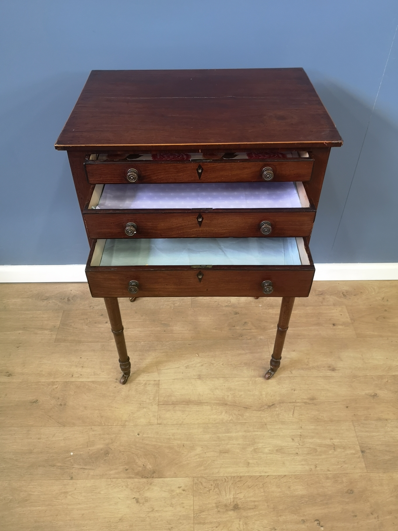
depth of the polished wooden table top
Answer in metres. No need to be exact. Format: JSON
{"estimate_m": 1.3}

Quick one: depth of the mahogany chest of drawers (metres)? No need to be exact. Format: JSON
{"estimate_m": 1.4}

In this picture, how far from the camera is the drawer front near (198,223) (metres)? No need to be exact. Format: JSON
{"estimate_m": 1.3}

